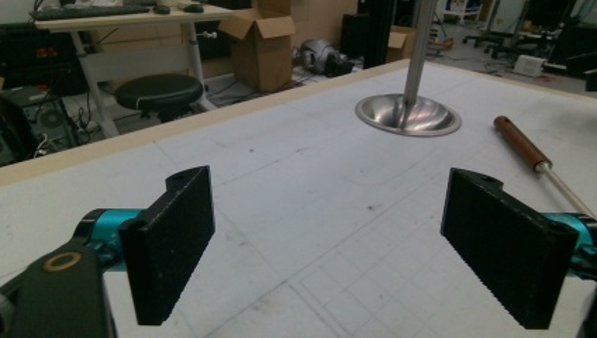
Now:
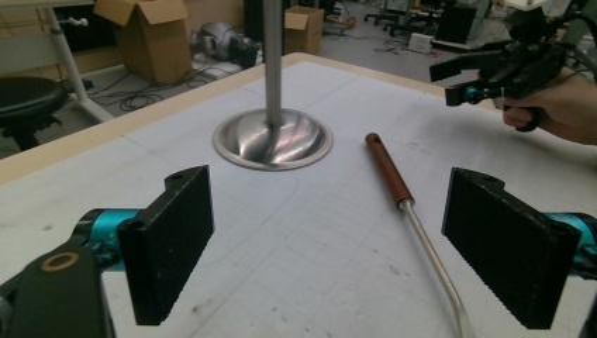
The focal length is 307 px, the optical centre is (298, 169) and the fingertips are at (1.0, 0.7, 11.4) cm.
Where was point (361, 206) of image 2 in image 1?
[495, 167]
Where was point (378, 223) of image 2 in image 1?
[514, 179]
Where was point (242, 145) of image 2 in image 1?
[377, 117]
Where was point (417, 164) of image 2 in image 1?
[548, 145]
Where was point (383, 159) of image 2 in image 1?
[516, 135]
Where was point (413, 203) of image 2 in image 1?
[550, 165]
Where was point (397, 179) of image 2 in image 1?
[532, 148]
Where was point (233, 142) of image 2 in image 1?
[370, 114]
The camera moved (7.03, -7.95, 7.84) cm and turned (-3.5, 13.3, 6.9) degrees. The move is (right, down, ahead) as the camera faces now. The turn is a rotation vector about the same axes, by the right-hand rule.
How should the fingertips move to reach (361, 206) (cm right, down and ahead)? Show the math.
Same point in image 1: (495, 167)
Lens distortion: small
Without the rotation = (495, 167) rotated by (3.5, -13.3, -6.9) degrees = (404, 132)
Parallax in y = 132 − 206 = -74 px
Pixels from centre = 132 − 169 = -37 px
Depth = (focal length × move down − pixels from centre × move ahead) / parallax = (307 × (-7.95) − (-37) × 7.84) / (-74) = (-2440.65 − (-290.08)) / (-74) = -2150.57 / (-74) = 29.1 cm
Right of the camera = (x − centre x) × depth / focal length = (361 − 298) × 29.1 / 307 = 6.0 cm
Down from the camera = (y − centre y) × depth / focal length = (206 − 169) × 29.1 / 307 = 3.5 cm
From the fingertips = (right, down, depth) − fingertips = (6.0, 3.5, 29.1) − (1.0, 0.7, 11.4) = (5.0, 2.8, 17.7) cm
Is that point where the fingertips would close? no
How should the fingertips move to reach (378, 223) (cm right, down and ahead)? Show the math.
Same point in image 1: (514, 179)
Lens distortion: small
Without the rotation = (514, 179) rotated by (3.5, -13.3, -6.9) degrees = (420, 141)
Parallax in y = 141 − 223 = -82 px
Pixels from centre = 141 − 169 = -28 px
Depth = (focal length × move down − pixels from centre × move ahead) / parallax = (307 × (-7.95) − (-28) × 7.84) / (-82) = (-2440.65 − (-219.52)) / (-82) = -2221.13 / (-82) = 27.1 cm
Right of the camera = (x − centre x) × depth / focal length = (378 − 298) × 27.1 / 307 = 7.1 cm
Down from the camera = (y − centre y) × depth / focal length = (223 − 169) × 27.1 / 307 = 4.8 cm
From the fingertips = (right, down, depth) − fingertips = (7.1, 4.8, 27.1) − (1.0, 0.7, 11.4) = (6.1, 4.1, 15.7) cm
Is that point where the fingertips would close? no
